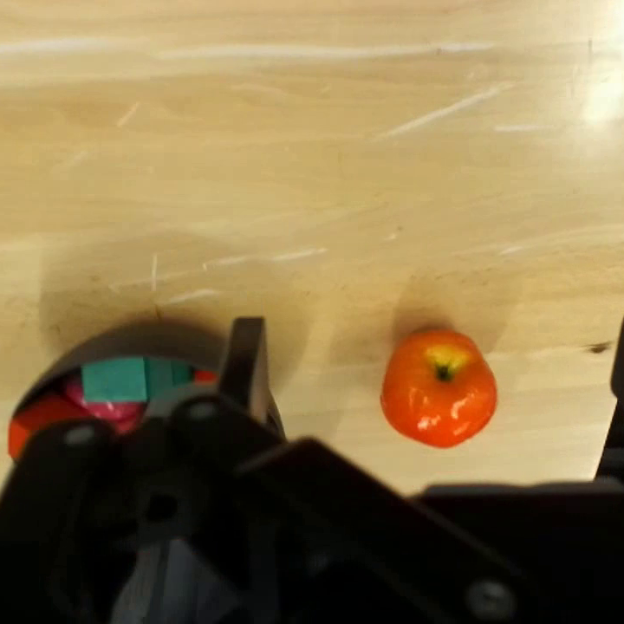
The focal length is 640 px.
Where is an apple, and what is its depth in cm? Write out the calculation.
Position in the image: (438, 390)
Endpoints: (386, 366), (496, 409)
Size in the image = sqrt((496 - 386)**2 + (409 - 366)**2) = 118 px
True size ~ 7.8 cm
Depth = focal length * true size / size in the image = 640 * 7.8 / 118 = 42.3 cm
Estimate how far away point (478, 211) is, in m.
0.387
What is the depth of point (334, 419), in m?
0.480
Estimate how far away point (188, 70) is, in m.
0.329
